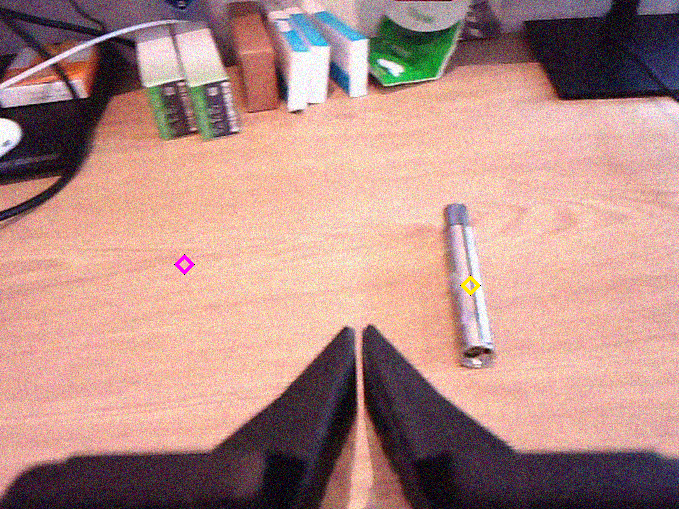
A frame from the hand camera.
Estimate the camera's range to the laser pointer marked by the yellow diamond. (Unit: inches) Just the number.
11.2
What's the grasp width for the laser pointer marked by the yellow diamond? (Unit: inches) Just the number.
0.7
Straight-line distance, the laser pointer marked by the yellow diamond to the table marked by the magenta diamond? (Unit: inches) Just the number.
6.7
